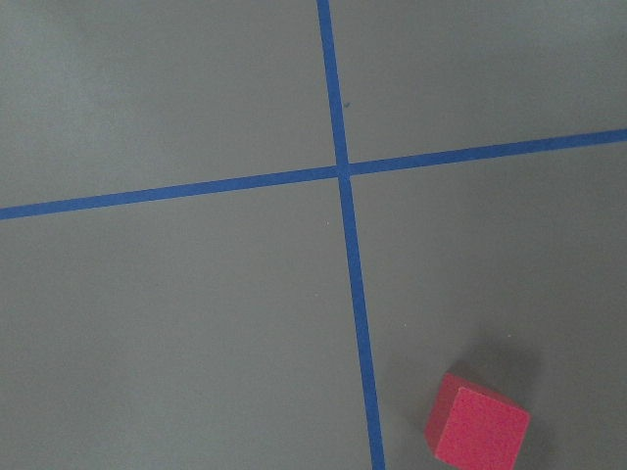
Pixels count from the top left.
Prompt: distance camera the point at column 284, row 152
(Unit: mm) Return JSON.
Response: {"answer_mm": 386}

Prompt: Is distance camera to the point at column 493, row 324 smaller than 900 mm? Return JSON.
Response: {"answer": true}

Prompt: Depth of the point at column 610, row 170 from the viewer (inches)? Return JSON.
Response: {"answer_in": 14}

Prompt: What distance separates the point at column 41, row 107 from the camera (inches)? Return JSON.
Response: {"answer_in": 16}

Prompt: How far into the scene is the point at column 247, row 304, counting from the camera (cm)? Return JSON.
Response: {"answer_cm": 38}

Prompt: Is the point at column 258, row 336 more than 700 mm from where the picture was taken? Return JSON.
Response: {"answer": false}

